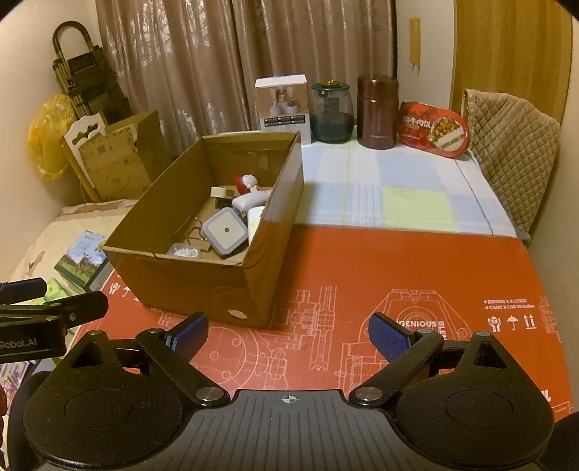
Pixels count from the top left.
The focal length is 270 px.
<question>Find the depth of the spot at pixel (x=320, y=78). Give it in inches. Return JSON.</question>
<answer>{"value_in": 52.2}</answer>
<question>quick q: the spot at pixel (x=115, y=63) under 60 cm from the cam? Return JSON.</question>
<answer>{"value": false}</answer>
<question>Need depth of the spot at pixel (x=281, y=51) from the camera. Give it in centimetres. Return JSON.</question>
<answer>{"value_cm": 125.3}</answer>
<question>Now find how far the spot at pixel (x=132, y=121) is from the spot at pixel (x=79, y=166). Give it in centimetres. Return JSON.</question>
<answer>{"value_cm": 38.1}</answer>
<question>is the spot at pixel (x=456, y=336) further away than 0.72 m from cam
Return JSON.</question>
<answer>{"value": false}</answer>
